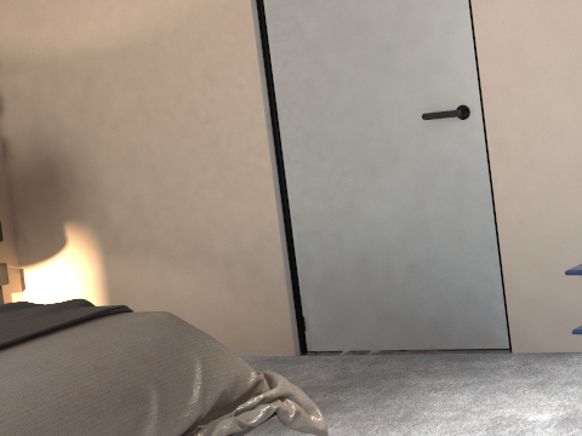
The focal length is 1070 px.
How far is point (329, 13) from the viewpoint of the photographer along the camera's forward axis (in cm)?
443

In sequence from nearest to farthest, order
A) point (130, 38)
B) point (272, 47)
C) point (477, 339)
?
point (477, 339), point (272, 47), point (130, 38)

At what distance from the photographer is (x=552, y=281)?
13.3 ft

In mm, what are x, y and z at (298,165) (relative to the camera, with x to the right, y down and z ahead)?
(35, -226, 4623)

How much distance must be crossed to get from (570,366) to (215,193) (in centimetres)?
177

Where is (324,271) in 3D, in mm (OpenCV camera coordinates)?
(145, 229, 4640)

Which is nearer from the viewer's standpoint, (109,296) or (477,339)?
(477,339)

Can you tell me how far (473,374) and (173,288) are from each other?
1.60 meters

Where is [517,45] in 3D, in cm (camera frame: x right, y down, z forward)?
(85, -66, 397)

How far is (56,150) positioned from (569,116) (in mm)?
2499

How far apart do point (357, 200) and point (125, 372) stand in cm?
200

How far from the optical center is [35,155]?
531 cm

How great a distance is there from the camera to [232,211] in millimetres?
4774

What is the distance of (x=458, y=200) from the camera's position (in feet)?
14.0

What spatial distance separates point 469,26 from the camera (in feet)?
13.5

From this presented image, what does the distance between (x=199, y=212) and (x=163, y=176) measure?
0.24 metres

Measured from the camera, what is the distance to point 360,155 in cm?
446

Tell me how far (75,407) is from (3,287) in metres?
3.02

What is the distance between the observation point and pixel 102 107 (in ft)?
16.6

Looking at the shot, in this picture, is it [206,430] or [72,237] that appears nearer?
[206,430]

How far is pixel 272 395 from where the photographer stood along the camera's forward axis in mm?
2980

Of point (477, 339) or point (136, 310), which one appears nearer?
point (477, 339)

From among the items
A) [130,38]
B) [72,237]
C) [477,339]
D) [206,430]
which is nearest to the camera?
[206,430]
